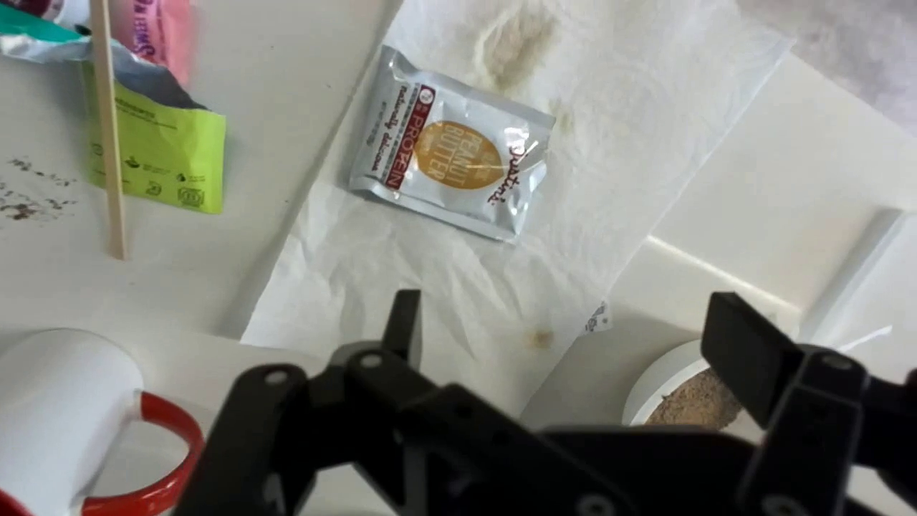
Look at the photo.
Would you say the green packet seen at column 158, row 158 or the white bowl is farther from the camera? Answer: The white bowl.
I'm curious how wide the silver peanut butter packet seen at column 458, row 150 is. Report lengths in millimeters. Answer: Roughly 68 mm.
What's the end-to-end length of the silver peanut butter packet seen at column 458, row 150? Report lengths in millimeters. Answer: Roughly 97 mm.
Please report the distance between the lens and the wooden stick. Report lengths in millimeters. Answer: Roughly 233 mm.
